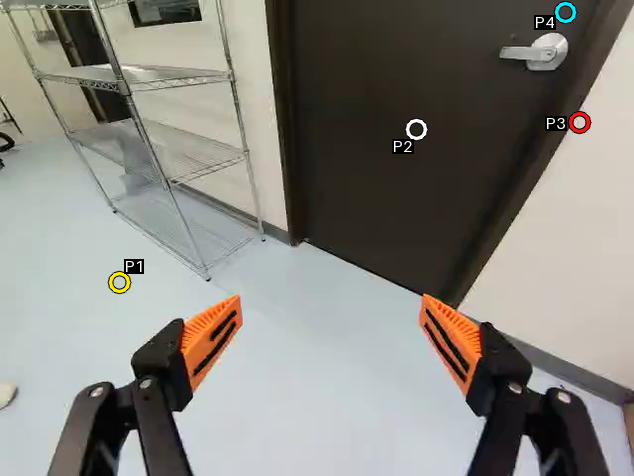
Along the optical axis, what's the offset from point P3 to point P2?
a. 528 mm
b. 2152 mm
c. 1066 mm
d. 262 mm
d
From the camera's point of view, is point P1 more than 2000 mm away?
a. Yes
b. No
b
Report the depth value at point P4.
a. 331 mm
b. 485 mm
b
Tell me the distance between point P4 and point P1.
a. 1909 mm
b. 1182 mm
a
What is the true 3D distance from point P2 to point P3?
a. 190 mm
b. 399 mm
b
